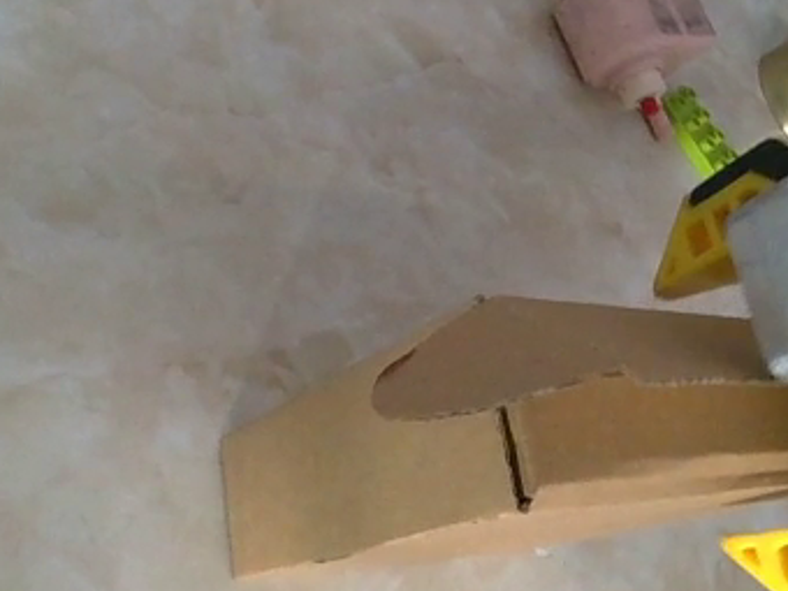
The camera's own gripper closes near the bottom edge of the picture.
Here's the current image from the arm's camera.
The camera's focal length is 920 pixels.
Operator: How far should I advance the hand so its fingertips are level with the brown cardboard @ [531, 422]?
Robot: 3.9 in
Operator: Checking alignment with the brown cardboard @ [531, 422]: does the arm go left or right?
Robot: Right
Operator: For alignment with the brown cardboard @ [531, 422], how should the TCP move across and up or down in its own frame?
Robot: Right 1.5 in, then down 2.3 in
